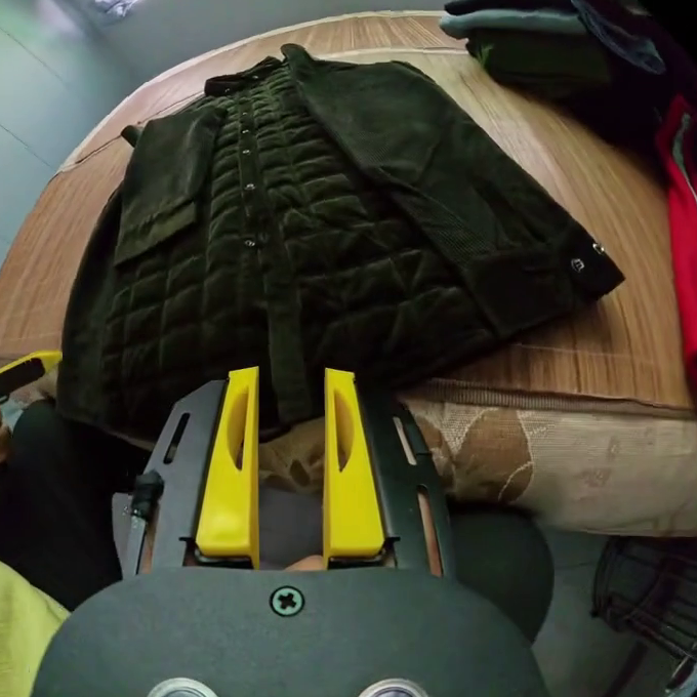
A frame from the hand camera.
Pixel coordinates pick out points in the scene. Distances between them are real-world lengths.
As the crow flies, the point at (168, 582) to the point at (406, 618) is 5 cm.
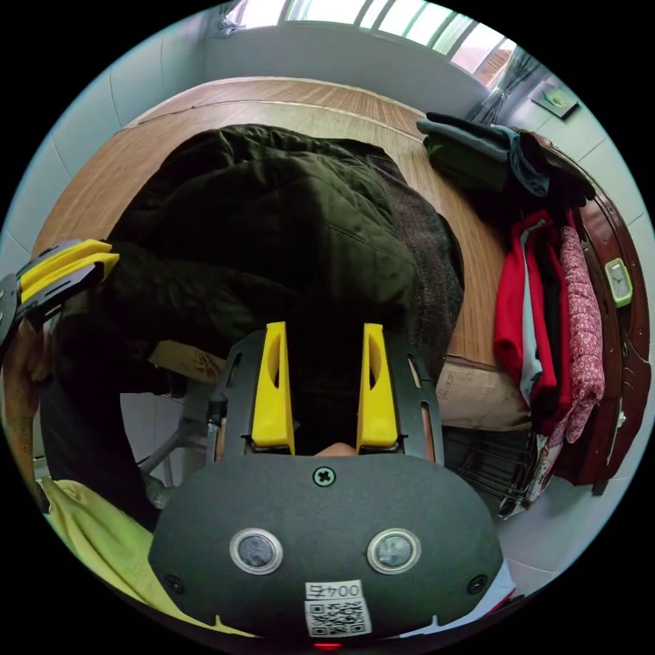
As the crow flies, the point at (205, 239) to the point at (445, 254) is 27 cm.
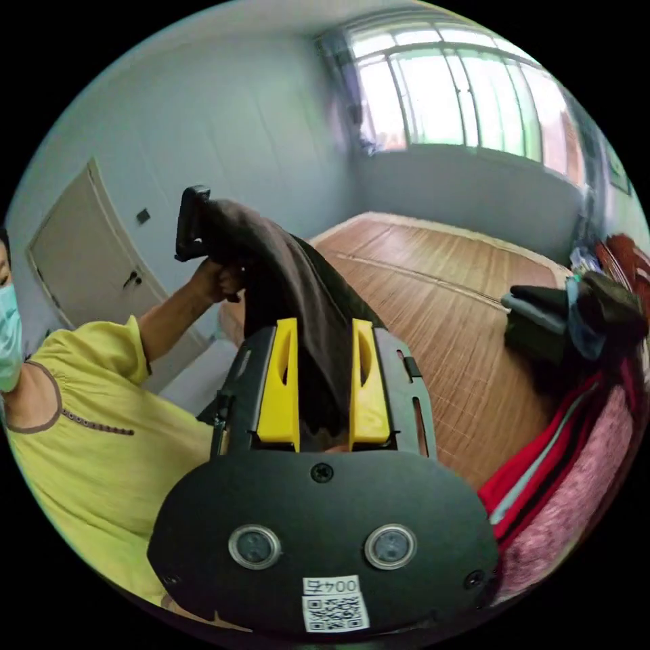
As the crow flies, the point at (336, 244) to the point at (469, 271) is 77 cm.
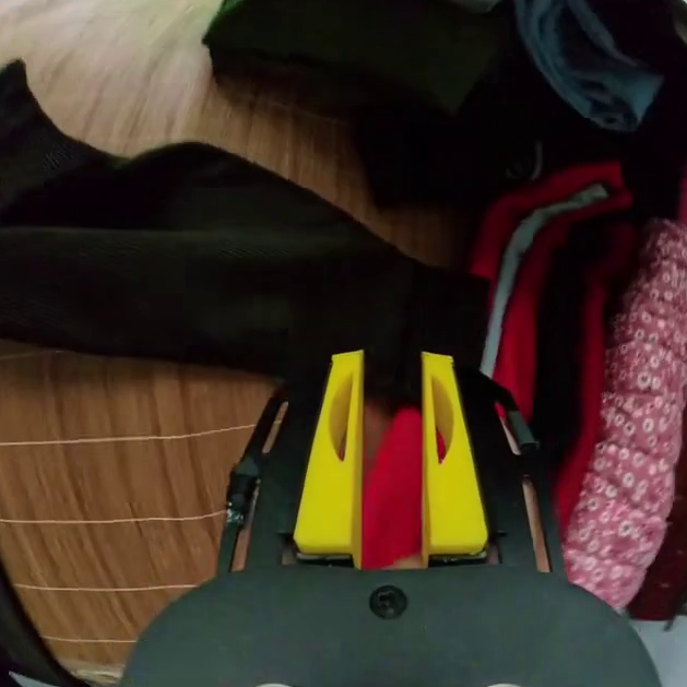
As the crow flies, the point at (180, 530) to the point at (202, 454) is 8 cm.
